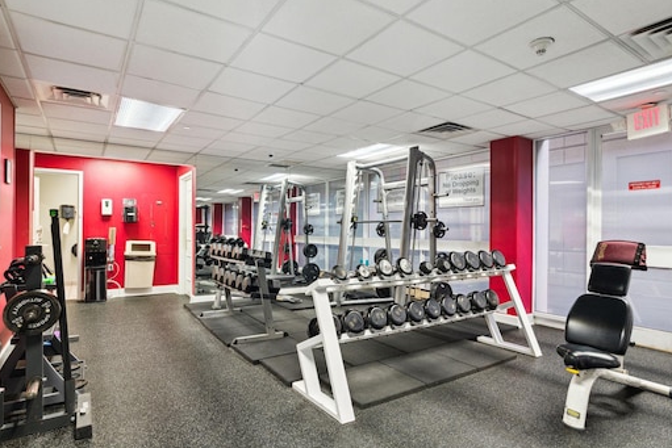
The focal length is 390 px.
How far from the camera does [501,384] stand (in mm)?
2995

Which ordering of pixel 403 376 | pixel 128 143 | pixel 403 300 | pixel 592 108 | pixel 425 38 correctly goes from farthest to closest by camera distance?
pixel 128 143 → pixel 403 300 → pixel 592 108 → pixel 403 376 → pixel 425 38

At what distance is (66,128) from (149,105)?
1656 mm

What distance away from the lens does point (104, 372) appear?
11.0ft

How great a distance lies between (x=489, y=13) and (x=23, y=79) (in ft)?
12.2

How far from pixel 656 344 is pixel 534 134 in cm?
275

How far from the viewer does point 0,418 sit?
224 centimetres

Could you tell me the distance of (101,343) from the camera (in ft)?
13.7

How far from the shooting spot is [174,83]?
3443mm

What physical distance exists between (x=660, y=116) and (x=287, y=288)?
6099 millimetres

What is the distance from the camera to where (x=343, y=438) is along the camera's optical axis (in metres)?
2.24

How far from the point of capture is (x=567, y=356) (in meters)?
2.37

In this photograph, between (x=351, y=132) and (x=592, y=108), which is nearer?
(x=592, y=108)

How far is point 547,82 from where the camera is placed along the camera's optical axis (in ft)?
10.4

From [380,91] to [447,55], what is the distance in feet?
2.77

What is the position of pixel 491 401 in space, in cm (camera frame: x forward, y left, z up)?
(269, -112, -128)

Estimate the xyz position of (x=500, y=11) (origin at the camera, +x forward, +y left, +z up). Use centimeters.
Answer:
(219, -95, 122)

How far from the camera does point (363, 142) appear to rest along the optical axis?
5.53 meters

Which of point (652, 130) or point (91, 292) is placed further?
point (91, 292)

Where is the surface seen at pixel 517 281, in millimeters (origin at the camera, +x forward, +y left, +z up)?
(4971, -2414, -768)

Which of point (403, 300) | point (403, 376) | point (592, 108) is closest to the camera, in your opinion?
point (403, 376)

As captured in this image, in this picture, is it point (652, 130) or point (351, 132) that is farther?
point (351, 132)

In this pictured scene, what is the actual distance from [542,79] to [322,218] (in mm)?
7021
